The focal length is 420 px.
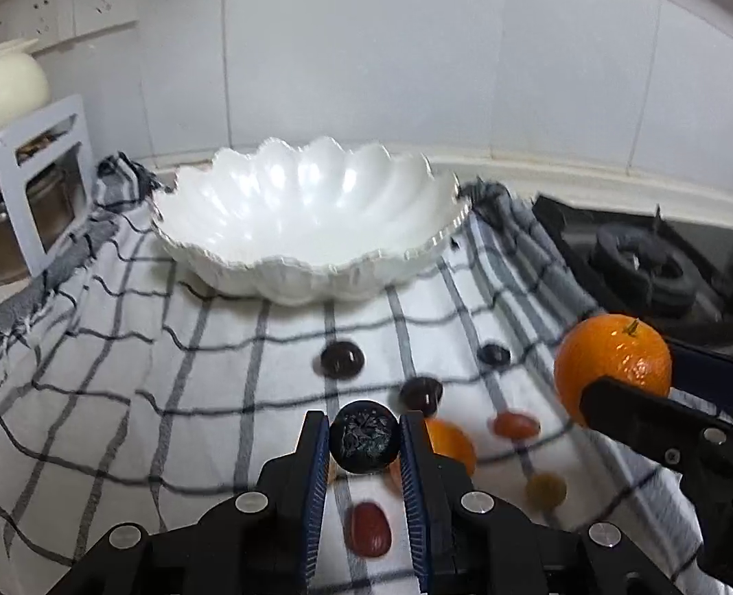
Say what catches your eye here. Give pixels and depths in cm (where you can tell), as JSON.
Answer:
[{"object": "grey stand", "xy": [46, 179], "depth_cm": 34.7}, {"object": "dark blueberry", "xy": [365, 438], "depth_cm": 11.4}, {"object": "checked cloth", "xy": [94, 399], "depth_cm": 24.1}, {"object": "white scalloped bowl", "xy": [300, 262]}, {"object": "gas hob", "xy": [643, 262], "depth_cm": 33.4}]

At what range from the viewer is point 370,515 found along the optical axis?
0.603 feet

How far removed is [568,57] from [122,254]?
0.592m

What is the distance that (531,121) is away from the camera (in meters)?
0.505

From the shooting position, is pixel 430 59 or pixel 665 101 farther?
pixel 665 101

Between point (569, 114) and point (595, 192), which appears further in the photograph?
point (595, 192)

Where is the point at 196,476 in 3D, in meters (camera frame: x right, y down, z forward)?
(-0.094, 0.099, 0.205)

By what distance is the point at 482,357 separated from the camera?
0.284 m

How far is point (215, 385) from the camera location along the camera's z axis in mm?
260

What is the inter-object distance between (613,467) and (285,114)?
0.481 meters

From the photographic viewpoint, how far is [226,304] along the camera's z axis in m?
0.329

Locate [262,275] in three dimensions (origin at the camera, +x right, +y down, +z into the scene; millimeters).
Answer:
(-67, -14, 267)

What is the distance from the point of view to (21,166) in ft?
0.924

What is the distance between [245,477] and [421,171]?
344 millimetres

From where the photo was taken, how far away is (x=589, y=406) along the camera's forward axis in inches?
4.58

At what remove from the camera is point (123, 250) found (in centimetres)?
38.9

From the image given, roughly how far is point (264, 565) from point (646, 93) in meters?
0.706

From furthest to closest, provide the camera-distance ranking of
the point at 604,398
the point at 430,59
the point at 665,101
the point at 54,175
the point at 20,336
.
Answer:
the point at 665,101 > the point at 430,59 > the point at 54,175 > the point at 20,336 > the point at 604,398
